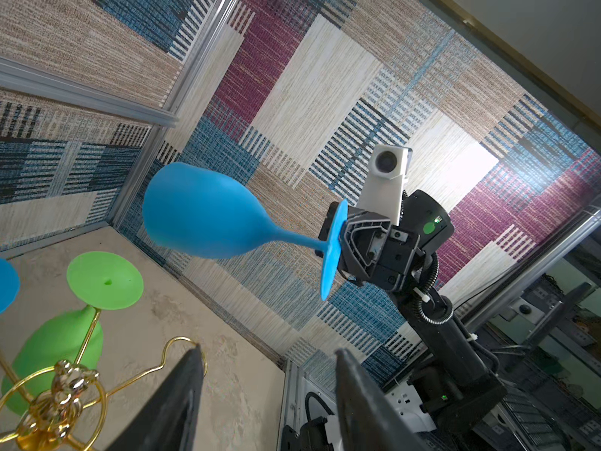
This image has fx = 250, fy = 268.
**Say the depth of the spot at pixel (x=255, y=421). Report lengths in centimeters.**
Around 60.6 cm.

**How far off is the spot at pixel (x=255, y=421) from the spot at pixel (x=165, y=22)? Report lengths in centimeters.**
Somewhere around 87.6 cm.

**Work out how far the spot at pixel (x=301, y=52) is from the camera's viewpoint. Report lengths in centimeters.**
64.6 cm or so.

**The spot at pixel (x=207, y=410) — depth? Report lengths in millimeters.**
Looks like 541 mm.

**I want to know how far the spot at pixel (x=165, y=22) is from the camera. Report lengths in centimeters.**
About 50.1 cm.

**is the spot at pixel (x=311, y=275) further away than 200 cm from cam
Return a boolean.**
False

